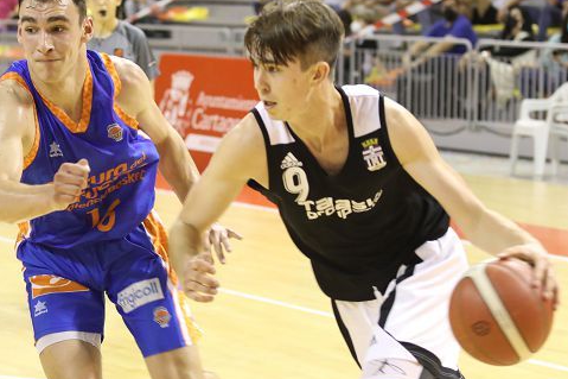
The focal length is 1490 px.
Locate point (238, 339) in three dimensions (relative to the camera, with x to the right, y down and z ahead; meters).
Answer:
(-0.24, 0.78, 7.78)

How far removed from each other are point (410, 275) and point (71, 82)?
1.23 metres

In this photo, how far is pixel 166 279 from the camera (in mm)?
4770

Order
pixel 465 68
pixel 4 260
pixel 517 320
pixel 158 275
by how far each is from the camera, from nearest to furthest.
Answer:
pixel 517 320
pixel 158 275
pixel 4 260
pixel 465 68

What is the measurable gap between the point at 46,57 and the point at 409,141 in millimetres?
1155

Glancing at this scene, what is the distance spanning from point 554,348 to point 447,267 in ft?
11.6

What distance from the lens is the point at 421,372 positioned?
164 inches

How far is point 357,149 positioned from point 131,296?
0.94m

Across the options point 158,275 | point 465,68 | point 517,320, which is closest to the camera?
point 517,320

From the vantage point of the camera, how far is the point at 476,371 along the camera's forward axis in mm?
7267

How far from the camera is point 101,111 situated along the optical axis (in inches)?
186

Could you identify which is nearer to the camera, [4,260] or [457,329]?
[457,329]

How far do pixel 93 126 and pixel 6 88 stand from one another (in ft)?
1.00

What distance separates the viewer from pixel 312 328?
26.5 feet

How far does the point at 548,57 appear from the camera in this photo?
47.4 feet

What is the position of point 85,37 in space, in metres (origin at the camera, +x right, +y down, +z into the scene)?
(-0.63, -0.48, 4.71)

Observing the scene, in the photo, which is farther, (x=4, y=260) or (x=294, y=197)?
(x=4, y=260)

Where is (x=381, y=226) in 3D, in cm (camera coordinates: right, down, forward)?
(28, 11, 437)

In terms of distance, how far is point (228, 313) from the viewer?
8440mm

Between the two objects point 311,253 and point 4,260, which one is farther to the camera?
point 4,260

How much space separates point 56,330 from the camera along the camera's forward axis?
460cm

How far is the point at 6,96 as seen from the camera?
4589 millimetres

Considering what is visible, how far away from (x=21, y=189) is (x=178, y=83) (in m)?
10.8
